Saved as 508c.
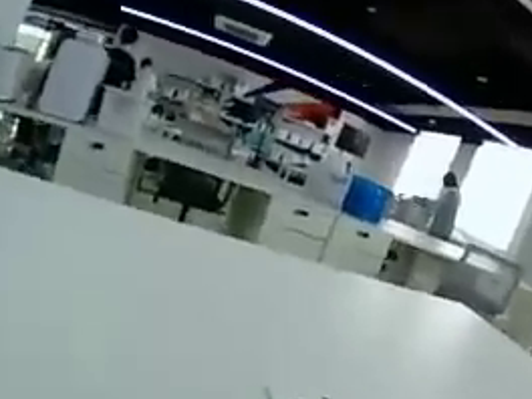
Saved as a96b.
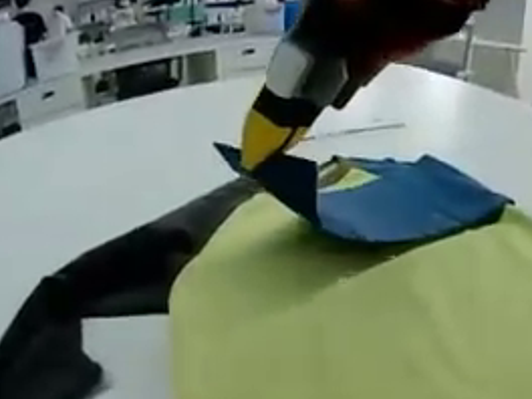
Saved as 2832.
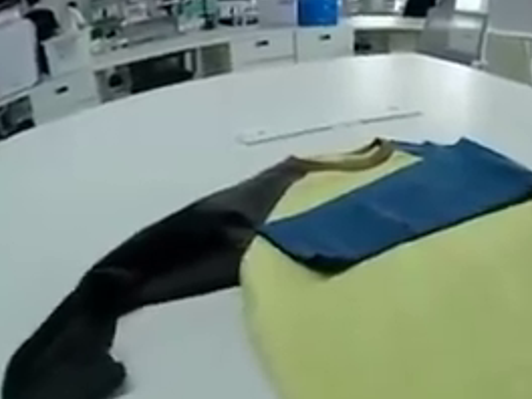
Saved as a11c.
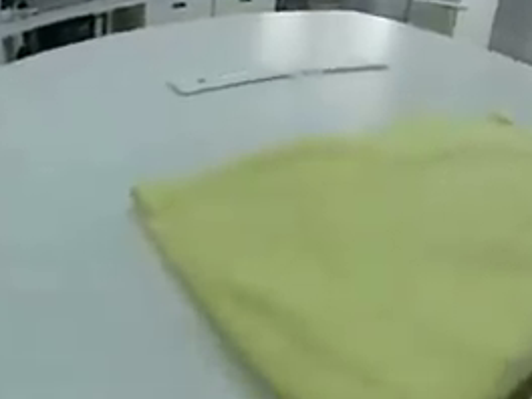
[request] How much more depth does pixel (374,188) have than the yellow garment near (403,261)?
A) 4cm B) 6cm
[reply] B) 6cm
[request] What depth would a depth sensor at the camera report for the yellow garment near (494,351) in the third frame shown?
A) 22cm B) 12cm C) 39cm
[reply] A) 22cm
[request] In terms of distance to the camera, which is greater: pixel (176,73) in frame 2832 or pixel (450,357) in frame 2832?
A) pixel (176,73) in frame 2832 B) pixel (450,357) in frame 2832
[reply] A) pixel (176,73) in frame 2832
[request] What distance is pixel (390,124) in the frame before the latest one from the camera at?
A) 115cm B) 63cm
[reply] B) 63cm
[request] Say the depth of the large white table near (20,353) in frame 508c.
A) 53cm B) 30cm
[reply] B) 30cm
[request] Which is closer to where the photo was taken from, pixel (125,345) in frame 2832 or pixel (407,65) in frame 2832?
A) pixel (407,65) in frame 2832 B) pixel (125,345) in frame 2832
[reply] B) pixel (125,345) in frame 2832
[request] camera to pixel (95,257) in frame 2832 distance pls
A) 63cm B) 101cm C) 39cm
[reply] C) 39cm
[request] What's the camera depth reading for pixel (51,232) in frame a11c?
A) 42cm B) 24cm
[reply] B) 24cm
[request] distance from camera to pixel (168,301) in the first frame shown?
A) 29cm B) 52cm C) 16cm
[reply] B) 52cm
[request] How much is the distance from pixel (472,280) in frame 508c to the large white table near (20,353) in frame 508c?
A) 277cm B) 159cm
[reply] A) 277cm
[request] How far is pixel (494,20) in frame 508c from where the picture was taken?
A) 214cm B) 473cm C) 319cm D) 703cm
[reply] C) 319cm
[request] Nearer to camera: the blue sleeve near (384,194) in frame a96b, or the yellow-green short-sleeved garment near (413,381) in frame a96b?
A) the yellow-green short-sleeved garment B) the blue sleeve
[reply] A) the yellow-green short-sleeved garment
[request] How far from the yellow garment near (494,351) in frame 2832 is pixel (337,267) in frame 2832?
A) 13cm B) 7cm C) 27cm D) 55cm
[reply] A) 13cm
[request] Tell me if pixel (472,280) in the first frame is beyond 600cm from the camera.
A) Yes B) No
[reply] B) No
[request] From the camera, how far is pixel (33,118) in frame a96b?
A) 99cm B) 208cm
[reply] B) 208cm
